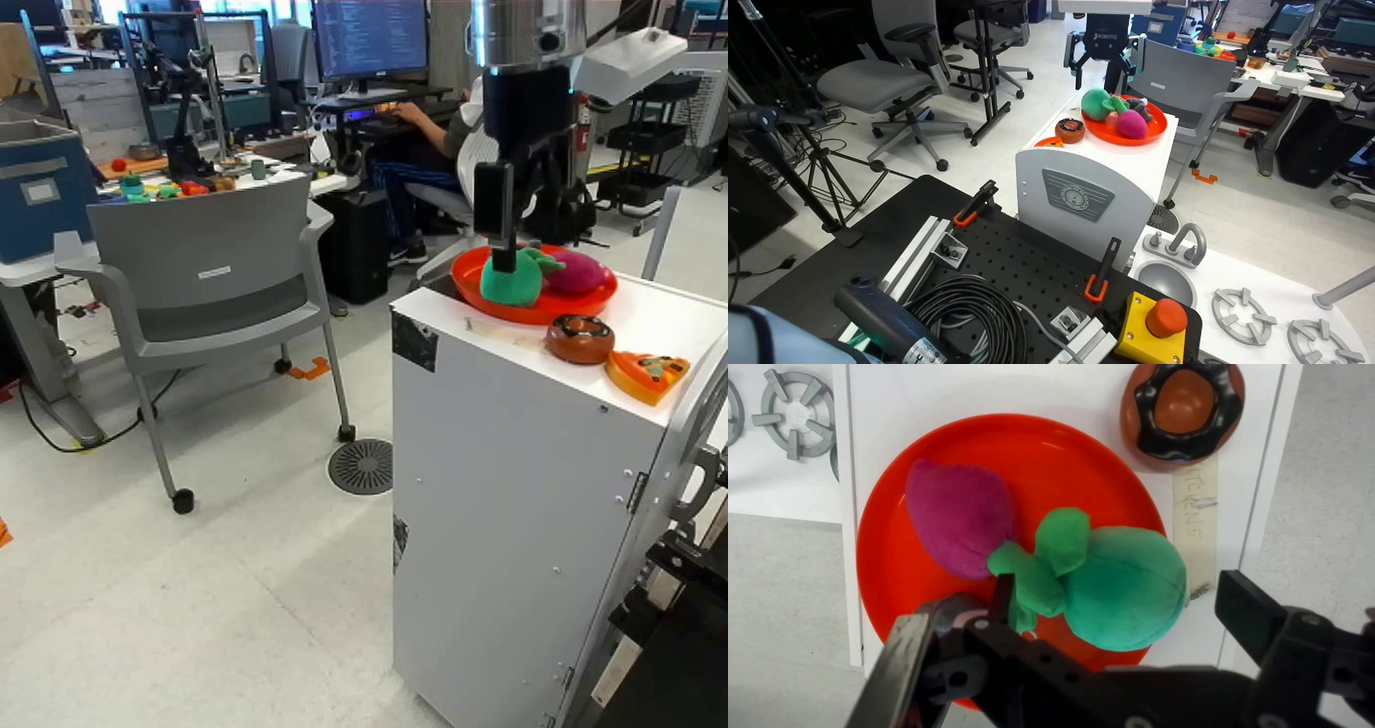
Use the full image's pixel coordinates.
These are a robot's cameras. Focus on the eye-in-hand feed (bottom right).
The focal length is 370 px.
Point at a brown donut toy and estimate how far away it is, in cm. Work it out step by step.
Position in the image: (1147, 439)
Edges: (1118, 417), (1240, 417)
Apparent size = 1240 − 1118 = 122 px
Physical size ≈ 5.8 cm
Distance from the camera = focal length × physical size / apparent size = 370 × 5.8 / 122 = 17.6 cm
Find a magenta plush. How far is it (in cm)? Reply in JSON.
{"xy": [960, 518], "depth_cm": 18.6}
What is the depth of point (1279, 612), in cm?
12.5
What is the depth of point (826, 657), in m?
1.282
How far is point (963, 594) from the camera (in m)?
0.221
